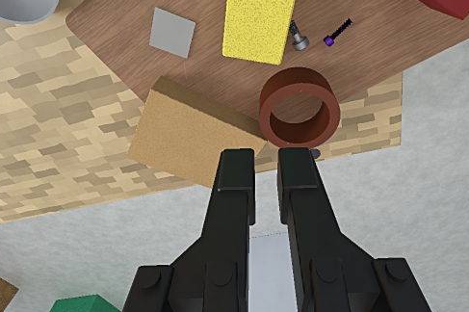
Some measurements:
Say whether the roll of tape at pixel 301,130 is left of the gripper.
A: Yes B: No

B

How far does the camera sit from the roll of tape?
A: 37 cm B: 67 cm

A

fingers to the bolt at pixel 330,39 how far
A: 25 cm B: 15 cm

A

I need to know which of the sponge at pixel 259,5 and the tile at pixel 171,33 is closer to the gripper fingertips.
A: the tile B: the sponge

B

